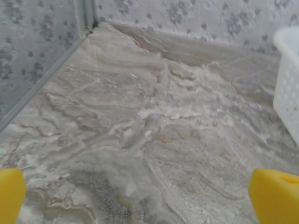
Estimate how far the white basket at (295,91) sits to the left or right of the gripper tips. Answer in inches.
6.9 inches to the right
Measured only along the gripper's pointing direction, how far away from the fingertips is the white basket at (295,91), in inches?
Roughly 6.2 inches
